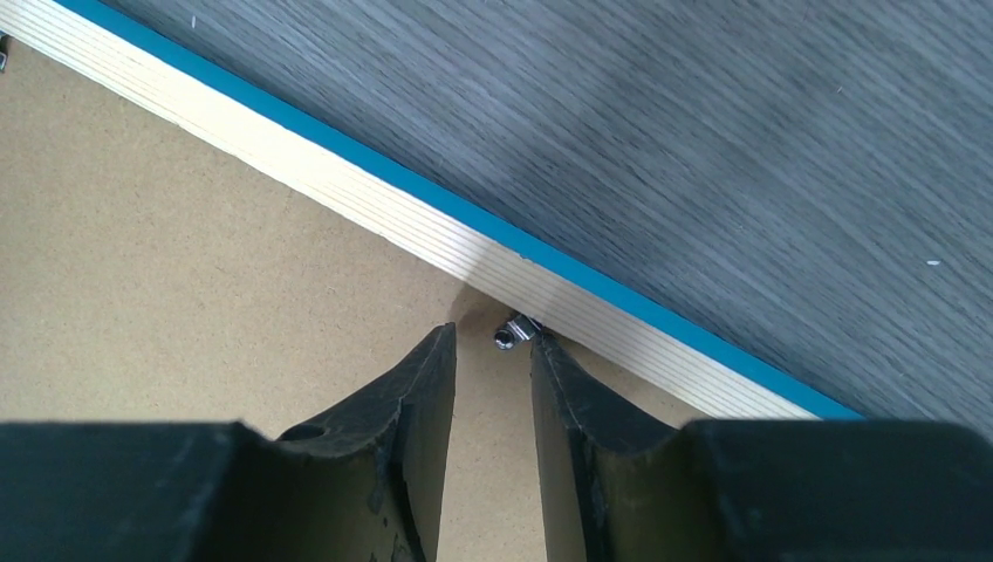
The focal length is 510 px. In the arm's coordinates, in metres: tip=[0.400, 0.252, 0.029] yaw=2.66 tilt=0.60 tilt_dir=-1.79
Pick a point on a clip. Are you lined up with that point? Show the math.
Clip: pixel (512, 333)
Where the gripper would land if lowered vertically: (494, 329)
Error right in the picture ~ 0.006 m
Error up in the picture ~ 0.000 m
Picture right, in the arm's axes = (cos(yaw), sin(yaw)) = (cos(2.66), sin(2.66)) = (-0.886, 0.463)
Picture up, in the arm's axes = (-sin(yaw), cos(yaw)) = (-0.463, -0.886)
Move = error right * picture right + error up * picture up = 0.006 * (-0.886, 0.463) + 0.000 * (-0.463, -0.886) = (-0.005, 0.003) m
Target = tip + move = (0.400, 0.252) + (-0.005, 0.003) = (0.395, 0.255) m
Length of the move = sqrt((-0.005)**2 + 0.003**2) = 0.006 m
Lined up (within 0.02 m)? 0.006 < 0.02, so yes
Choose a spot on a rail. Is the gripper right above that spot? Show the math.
Rail: pixel (350, 177)
Where the gripper would land if lowered vertically: (494, 329)
Error right in the picture ~ -0.036 m
Error up in the picture ~ 0.047 m
Picture right, in the arm's axes = (cos(yaw), sin(yaw)) = (cos(2.66), sin(2.66)) = (-0.886, 0.463)
Picture up, in the arm's axes = (-sin(yaw), cos(yaw)) = (-0.463, -0.886)
Move = error right * picture right + error up * picture up = -0.036 * (-0.886, 0.463) + 0.047 * (-0.463, -0.886) = (0.010, -0.058) m
Target = tip + move = (0.400, 0.252) + (0.010, -0.058) = (0.410, 0.194) m
Length of the move = sqrt(0.010**2 + (-0.058)**2) = 0.059 m
Lined up (within 0.02 m)? 0.059 >= 0.02, so no
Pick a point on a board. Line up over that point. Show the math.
Board: pixel (177, 269)
Where the gripper would land if lowered vertically: (494, 329)
Error right in the picture ~ -0.112 m
Error up in the picture ~ 0.012 m
Picture right, in the arm's axes = (cos(yaw), sin(yaw)) = (cos(2.66), sin(2.66)) = (-0.886, 0.463)
Picture up, in the arm's axes = (-sin(yaw), cos(yaw)) = (-0.463, -0.886)
Move = error right * picture right + error up * picture up = -0.112 * (-0.886, 0.463) + 0.012 * (-0.463, -0.886) = (0.094, -0.062) m
Target = tip + move = (0.400, 0.252) + (0.094, -0.062) = (0.494, 0.190) m
Length of the move = sqrt(0.094**2 + (-0.062)**2) = 0.113 m
Lined up to begin with (within 0.02 m)? 0.113 >= 0.02, so no
